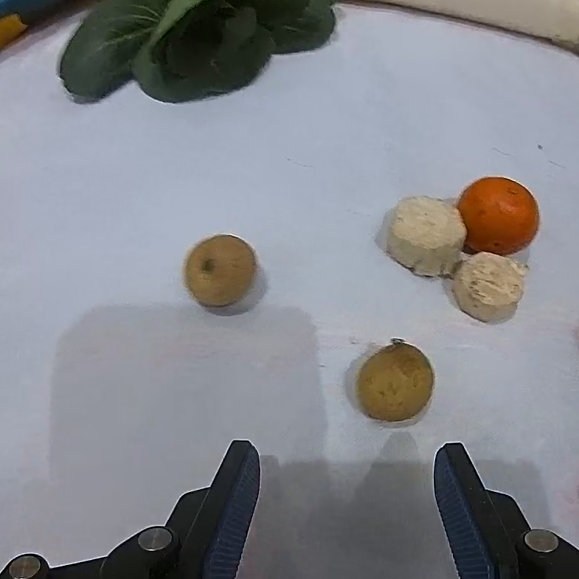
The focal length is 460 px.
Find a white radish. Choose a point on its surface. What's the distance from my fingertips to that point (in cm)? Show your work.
Where the fingertips would meet: pixel (343, 465), depth ~ 13.1 cm
White radish: pixel (425, 229), depth ~ 16.1 cm
Ahead = object depth - fingertip depth = 16.1 - 13.1 = 3.0 cm
Right of the fingertips ~ 3.0 cm
Down from the fingertips ~ -7.8 cm
Total distance = sqrt(ahead**2 + right**2 + down**2) = sqrt(3.0**2 + 3.0**2 + (-7.8)**2) = 8.9 cm
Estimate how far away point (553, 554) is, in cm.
7.3
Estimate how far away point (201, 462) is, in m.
0.137
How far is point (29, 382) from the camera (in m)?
0.138
